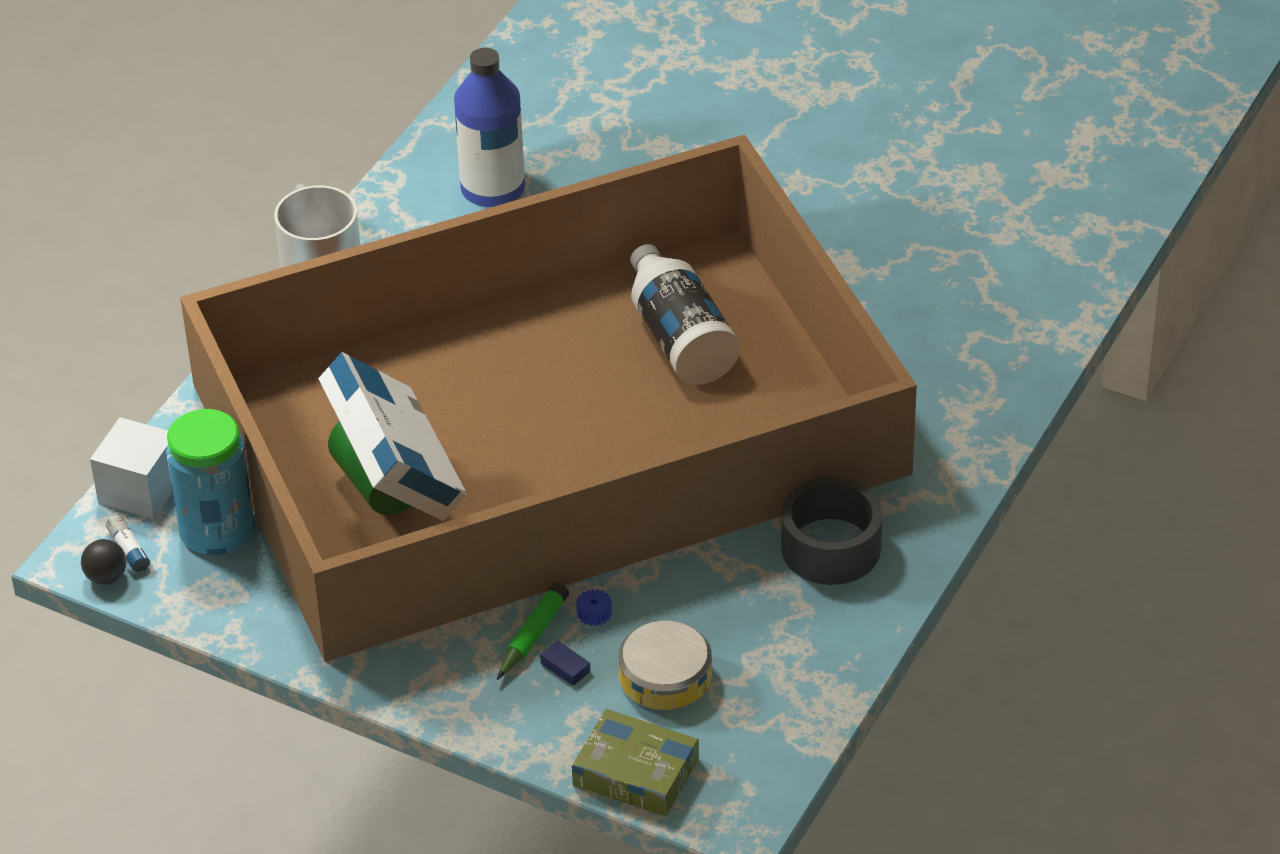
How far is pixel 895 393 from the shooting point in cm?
335.2

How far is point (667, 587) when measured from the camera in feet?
10.966

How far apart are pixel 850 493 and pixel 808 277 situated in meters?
0.263

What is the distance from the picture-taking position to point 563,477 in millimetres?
3443

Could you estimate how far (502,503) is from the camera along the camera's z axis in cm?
342.0

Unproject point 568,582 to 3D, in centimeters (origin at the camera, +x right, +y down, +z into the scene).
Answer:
(-6.7, 14.6, 334.6)

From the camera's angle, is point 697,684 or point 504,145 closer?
point 697,684

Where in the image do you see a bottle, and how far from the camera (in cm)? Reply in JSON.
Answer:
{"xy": [489, 133], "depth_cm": 365.9}

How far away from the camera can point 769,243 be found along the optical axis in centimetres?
360.8

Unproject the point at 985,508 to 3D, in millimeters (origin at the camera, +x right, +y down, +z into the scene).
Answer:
(330, 78, 3407)

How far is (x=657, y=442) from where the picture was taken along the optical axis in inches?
136.80

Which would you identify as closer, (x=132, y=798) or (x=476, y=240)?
(x=476, y=240)

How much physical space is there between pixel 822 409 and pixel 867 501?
3.87 inches

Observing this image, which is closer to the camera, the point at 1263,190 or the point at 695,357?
the point at 695,357

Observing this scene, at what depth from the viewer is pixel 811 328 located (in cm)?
356.1

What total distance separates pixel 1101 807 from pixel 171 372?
52.29 inches

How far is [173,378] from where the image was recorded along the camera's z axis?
14.822 ft

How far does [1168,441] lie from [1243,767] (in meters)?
0.522

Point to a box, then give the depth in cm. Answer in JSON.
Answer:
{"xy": [635, 762], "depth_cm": 315.6}
